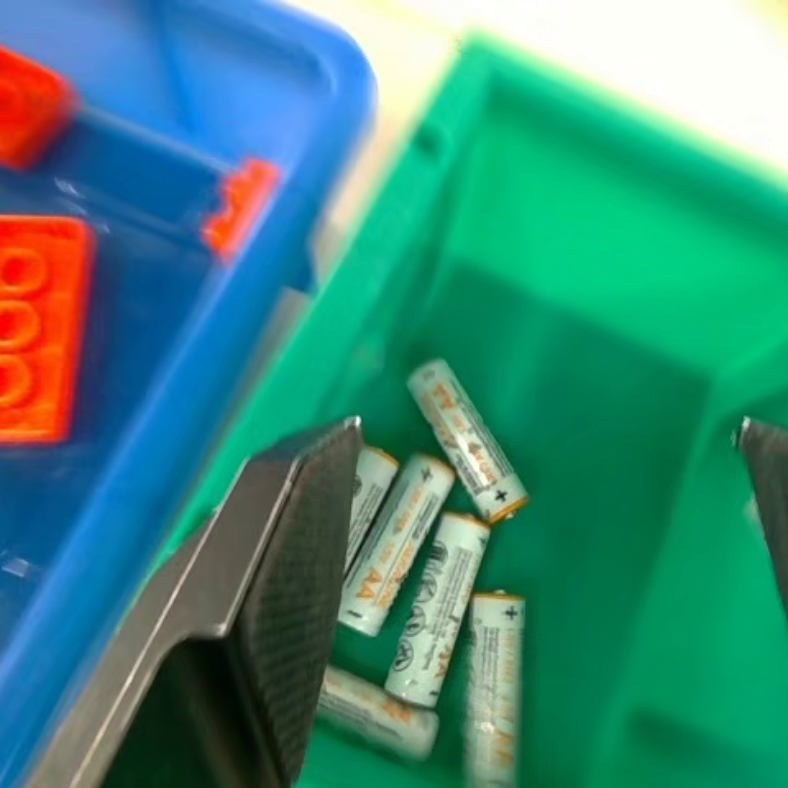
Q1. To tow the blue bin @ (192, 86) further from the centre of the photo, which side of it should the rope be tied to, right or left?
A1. left

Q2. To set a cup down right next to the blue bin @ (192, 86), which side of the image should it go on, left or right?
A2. left

